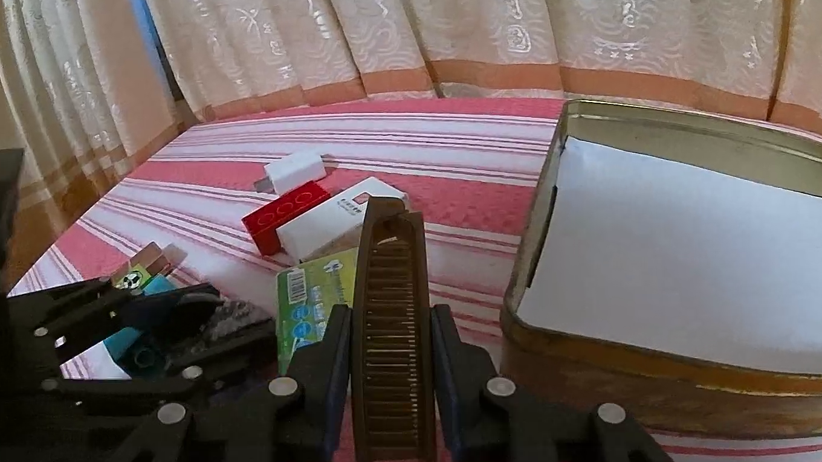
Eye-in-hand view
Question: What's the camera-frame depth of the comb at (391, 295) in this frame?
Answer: 11.8 centimetres

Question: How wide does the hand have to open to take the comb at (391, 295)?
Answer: 2.3 centimetres

